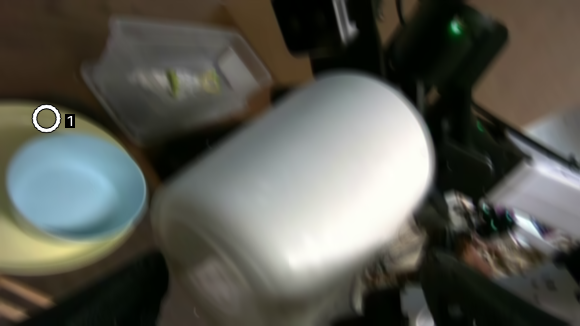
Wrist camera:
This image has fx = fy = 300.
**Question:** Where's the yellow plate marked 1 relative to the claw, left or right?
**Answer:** left

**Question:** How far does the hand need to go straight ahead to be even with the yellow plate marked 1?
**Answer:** 24.4 cm

